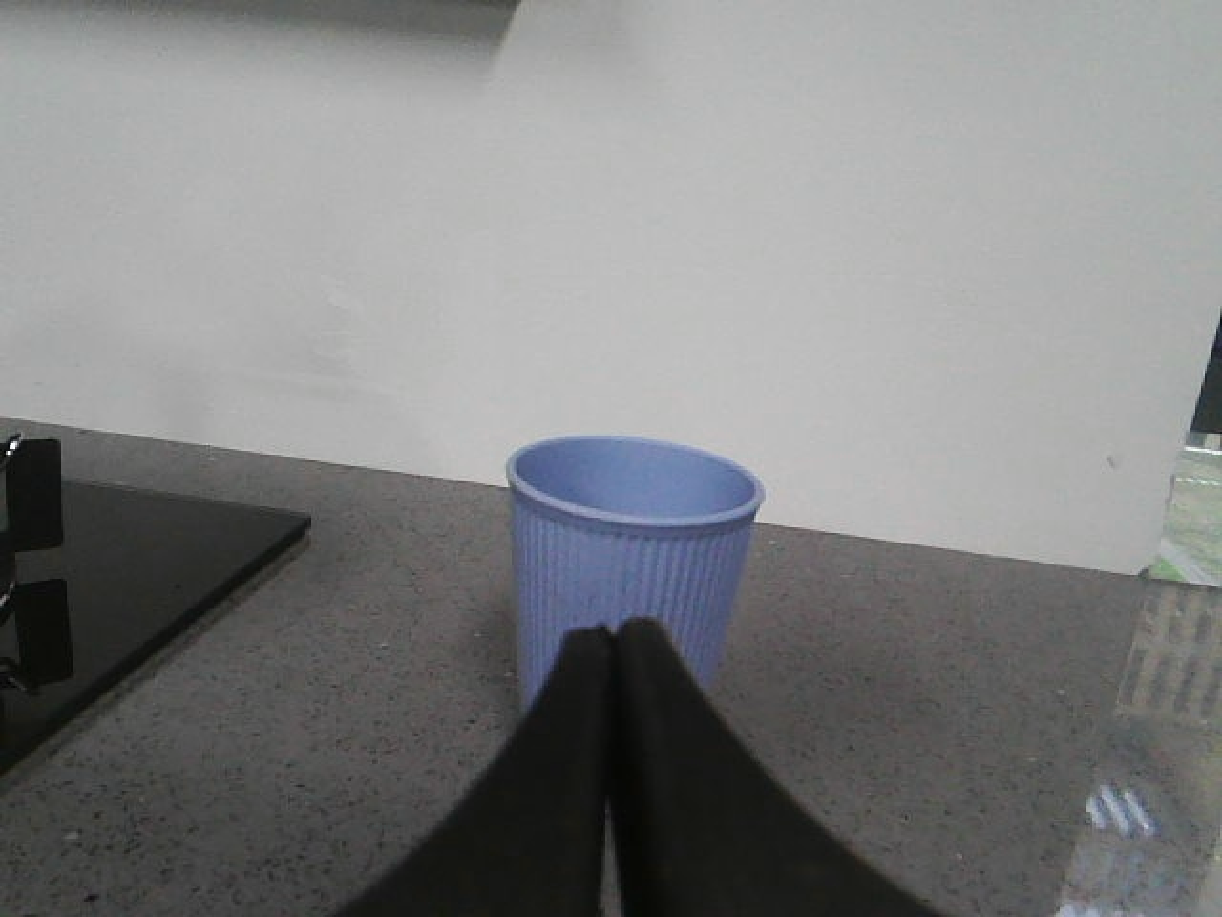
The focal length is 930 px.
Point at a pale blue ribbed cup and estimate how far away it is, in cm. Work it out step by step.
Location: (631, 566)
Edges: (514, 574), (745, 560)
Apparent size = sqrt((745 - 514)^2 + (574 - 560)^2) = 231 px
Actual size: about 7.1 cm
Distance from the camera = focal length * actual size / apparent size = 930 * 7.1 / 231 = 28.6 cm
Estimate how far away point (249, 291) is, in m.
0.58
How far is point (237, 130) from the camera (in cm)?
55.3
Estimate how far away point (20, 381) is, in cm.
61.0
